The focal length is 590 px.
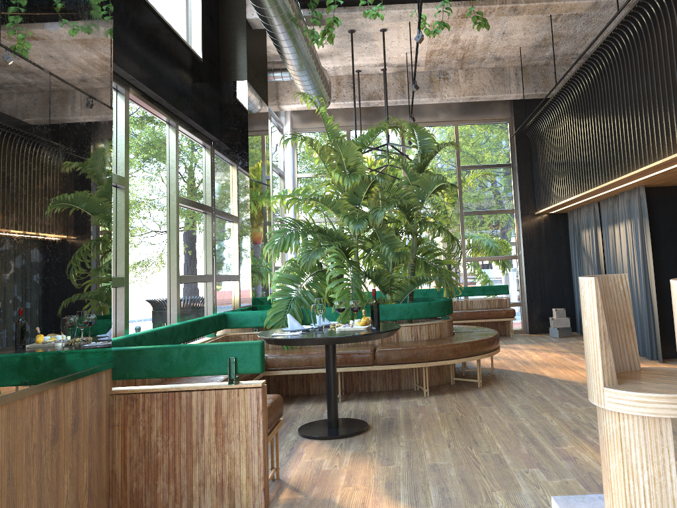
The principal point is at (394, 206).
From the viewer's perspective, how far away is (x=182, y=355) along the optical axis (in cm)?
306

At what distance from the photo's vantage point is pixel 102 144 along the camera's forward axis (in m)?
3.07

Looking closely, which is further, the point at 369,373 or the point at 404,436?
the point at 369,373

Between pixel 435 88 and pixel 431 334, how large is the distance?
4958mm

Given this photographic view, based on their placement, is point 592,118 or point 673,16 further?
point 592,118

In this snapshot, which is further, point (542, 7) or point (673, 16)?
point (542, 7)

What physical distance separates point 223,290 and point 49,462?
3.58 metres

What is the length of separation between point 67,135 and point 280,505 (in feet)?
6.96

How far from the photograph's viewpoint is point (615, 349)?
8.02 ft

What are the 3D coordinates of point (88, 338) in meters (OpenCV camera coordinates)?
(-1.48, 0.64, 2.85)

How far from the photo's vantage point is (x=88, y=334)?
285cm

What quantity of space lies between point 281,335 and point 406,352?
5.02 feet

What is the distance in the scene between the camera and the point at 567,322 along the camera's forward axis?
9278 millimetres

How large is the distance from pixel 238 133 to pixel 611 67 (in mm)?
4112

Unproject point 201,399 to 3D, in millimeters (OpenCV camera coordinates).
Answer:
(-986, 988, 3010)

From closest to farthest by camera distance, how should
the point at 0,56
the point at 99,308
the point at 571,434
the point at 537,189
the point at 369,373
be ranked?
the point at 0,56
the point at 99,308
the point at 571,434
the point at 369,373
the point at 537,189

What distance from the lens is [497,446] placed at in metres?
3.84

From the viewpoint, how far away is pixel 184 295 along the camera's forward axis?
17.5 feet

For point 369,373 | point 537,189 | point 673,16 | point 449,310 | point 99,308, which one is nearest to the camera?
point 99,308

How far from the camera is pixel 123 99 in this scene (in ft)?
13.8

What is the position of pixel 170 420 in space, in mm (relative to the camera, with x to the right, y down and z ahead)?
(-1142, 1090, 3001)

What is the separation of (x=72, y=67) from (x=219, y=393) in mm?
1761

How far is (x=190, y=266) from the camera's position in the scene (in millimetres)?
5540
